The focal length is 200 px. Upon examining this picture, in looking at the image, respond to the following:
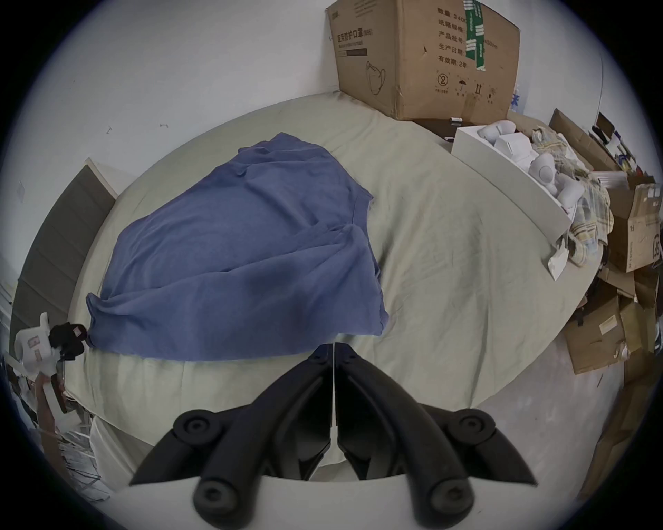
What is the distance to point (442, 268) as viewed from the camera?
202 millimetres

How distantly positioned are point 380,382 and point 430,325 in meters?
0.13

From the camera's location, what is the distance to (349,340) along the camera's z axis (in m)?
0.18

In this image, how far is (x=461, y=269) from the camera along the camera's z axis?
0.650 feet

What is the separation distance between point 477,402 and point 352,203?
28.8 centimetres

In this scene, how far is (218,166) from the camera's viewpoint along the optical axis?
39.1 cm

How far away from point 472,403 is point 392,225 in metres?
0.23

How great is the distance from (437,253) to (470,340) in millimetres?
108

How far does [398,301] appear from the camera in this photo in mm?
191

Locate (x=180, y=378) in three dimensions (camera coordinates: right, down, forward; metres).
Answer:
(-0.184, 0.138, 0.166)

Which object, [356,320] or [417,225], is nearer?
[356,320]

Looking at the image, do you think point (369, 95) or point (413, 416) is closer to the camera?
point (413, 416)

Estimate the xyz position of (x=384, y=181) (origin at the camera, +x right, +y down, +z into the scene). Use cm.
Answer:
(8.5, -13.4, 28.8)

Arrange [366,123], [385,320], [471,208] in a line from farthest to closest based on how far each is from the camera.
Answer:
1. [366,123]
2. [471,208]
3. [385,320]

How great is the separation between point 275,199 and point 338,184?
103 mm

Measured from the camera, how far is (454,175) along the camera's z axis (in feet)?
0.94

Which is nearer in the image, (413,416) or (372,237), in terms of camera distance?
(413,416)

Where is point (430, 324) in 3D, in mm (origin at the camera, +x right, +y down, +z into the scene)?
(98, 59, 173)

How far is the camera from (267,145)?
398 millimetres

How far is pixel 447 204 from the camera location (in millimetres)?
252

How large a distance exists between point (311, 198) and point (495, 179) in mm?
347

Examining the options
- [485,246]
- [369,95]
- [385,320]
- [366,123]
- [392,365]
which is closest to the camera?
[392,365]

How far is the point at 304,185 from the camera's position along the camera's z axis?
0.30m
